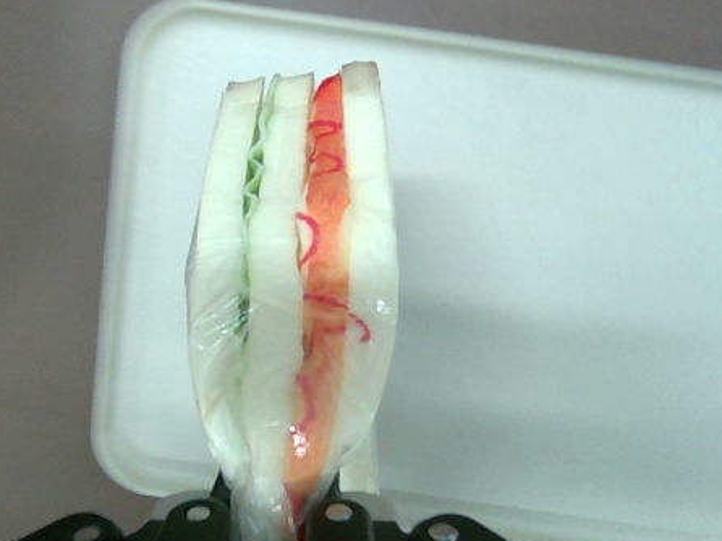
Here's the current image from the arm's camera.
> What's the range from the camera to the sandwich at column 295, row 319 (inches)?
I'd estimate 5.4 in.
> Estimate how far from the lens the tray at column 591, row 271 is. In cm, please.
Around 34.1 cm.
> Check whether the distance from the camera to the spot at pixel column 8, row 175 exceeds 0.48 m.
no
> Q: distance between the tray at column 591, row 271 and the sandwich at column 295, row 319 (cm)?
About 24.5 cm, straight-line.
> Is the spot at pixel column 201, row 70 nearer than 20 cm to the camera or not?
no
